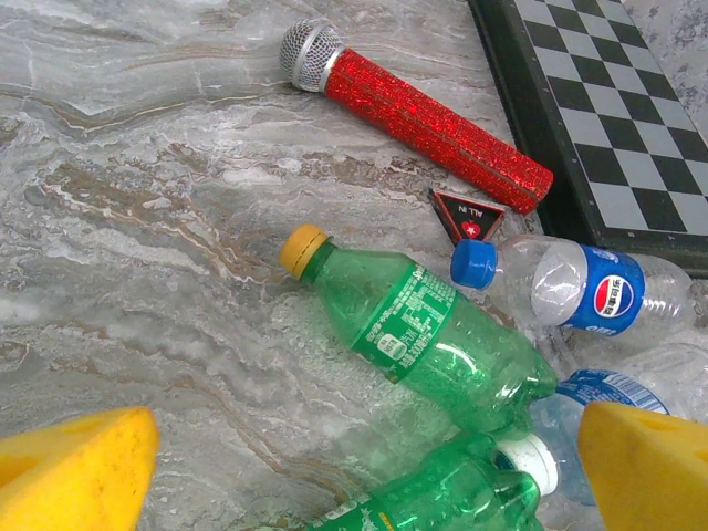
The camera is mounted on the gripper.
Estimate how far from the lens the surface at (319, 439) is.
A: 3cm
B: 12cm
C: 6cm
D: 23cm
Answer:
D
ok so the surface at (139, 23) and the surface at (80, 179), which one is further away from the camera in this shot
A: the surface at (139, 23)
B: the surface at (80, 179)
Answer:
A
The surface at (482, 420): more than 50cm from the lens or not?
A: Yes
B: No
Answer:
B
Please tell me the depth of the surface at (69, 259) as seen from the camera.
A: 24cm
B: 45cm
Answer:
A
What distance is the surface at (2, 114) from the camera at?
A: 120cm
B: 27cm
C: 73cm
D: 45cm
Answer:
B
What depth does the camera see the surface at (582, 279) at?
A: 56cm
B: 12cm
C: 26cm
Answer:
C
